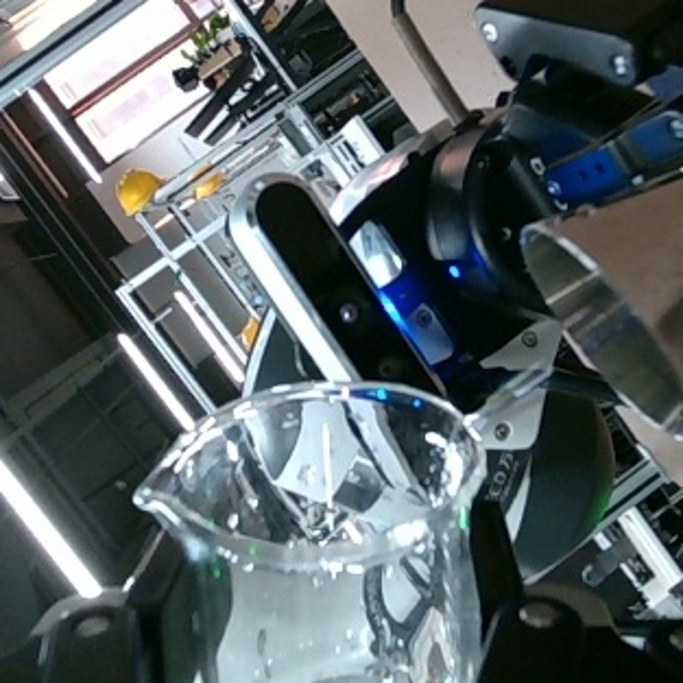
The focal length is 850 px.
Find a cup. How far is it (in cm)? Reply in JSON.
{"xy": [315, 502], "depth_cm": 15.6}
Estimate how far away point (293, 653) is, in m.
0.12
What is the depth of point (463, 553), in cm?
13.3
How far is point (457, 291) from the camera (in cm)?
26.3
